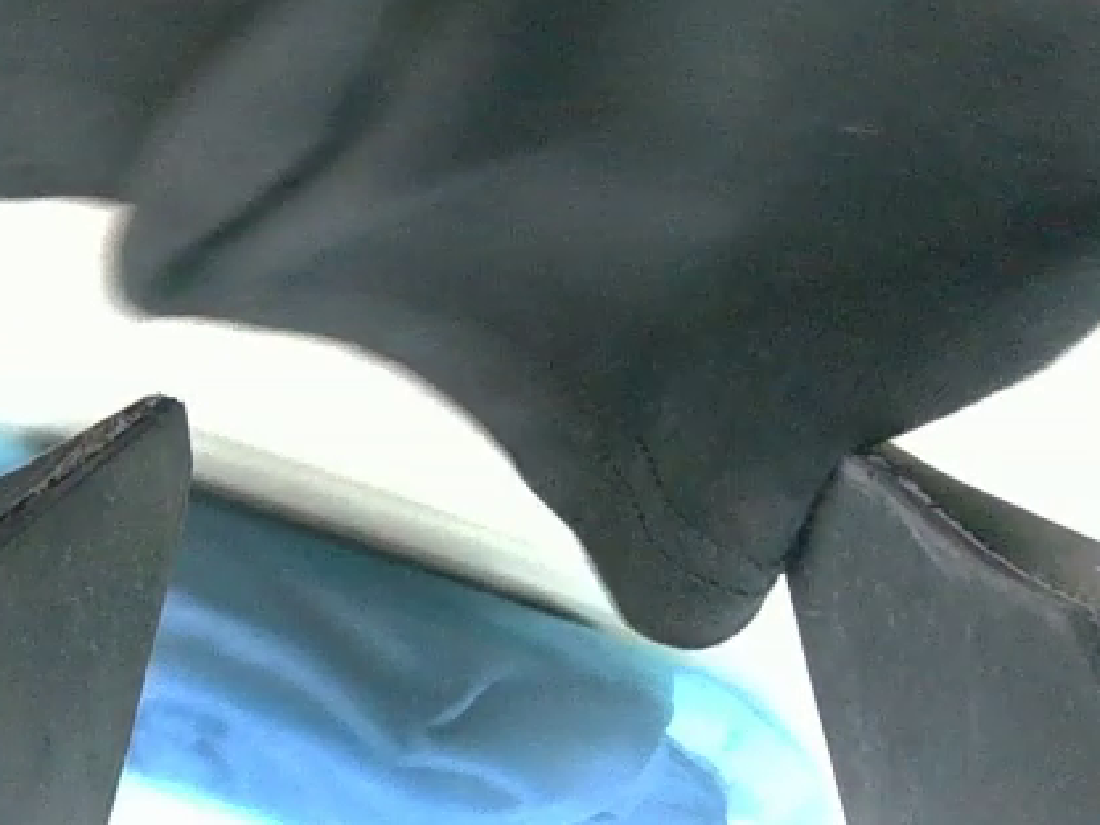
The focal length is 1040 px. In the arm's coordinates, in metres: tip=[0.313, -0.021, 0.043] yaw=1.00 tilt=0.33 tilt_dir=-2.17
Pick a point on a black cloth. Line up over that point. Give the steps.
Black cloth: pixel (707, 54)
Where the gripper would land: (518, 309)
Offset right in the picture: about 0.021 m
Offset up in the picture: about 0.052 m
Picture right, in the arm's axes = (cos(yaw), sin(yaw)) = (cos(1.00), sin(1.00)) = (0.540, 0.841)
Picture up, in the arm's axes = (-sin(yaw), cos(yaw)) = (-0.841, 0.540)
Move = offset right * picture right + offset up * picture up = 0.021 * (0.540, 0.841) + 0.052 * (-0.841, 0.540) = (-0.032, 0.046) m
Goal = tip + move = (0.313, -0.021) + (-0.032, 0.046) = (0.281, 0.025) m
Length of the move = sqrt((-0.032)^2 + 0.046^2) = 0.056 m
Lined up before the move (within 0.02 m)? 0.056 >= 0.02, so no
